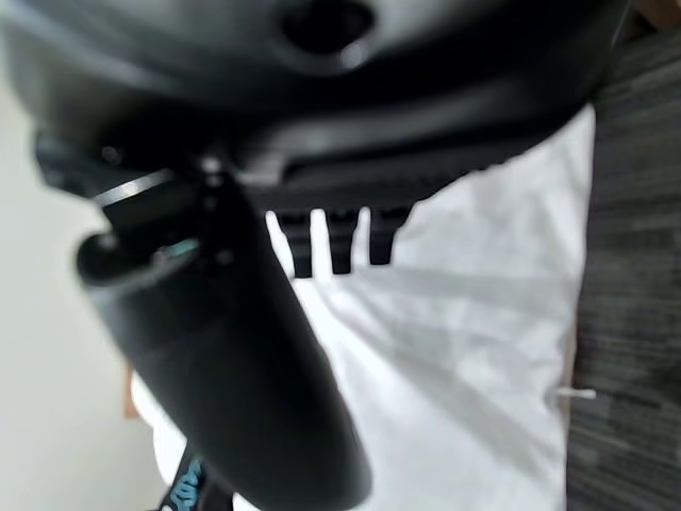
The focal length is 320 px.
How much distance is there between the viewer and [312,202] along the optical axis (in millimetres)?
78

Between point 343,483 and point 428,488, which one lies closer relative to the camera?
point 343,483

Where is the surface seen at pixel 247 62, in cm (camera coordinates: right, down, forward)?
(-1.2, -2.7, 4.3)

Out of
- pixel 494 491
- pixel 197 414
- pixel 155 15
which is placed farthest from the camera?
pixel 494 491

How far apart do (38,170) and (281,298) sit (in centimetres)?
4.8

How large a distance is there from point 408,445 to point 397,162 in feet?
0.690

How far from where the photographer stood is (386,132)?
5.2cm

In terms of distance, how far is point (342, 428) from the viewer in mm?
81

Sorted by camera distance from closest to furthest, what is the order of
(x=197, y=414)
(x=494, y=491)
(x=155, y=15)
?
1. (x=155, y=15)
2. (x=197, y=414)
3. (x=494, y=491)

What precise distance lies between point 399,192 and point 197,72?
44 millimetres

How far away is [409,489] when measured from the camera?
21.6 centimetres

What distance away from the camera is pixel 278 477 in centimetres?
7.5

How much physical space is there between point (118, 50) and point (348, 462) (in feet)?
0.315

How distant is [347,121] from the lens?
51 millimetres

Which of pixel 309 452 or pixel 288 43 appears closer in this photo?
pixel 288 43

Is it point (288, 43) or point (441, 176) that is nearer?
point (288, 43)

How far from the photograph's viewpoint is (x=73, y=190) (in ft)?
0.178

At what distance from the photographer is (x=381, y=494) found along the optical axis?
0.714 feet

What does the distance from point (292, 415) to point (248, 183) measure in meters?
0.050

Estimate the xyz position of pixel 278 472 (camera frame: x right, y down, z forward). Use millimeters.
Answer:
(-14, 48, 75)

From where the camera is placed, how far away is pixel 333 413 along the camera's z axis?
0.078 m

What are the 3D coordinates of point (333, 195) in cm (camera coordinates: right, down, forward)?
(-0.1, -1.6, 7.3)
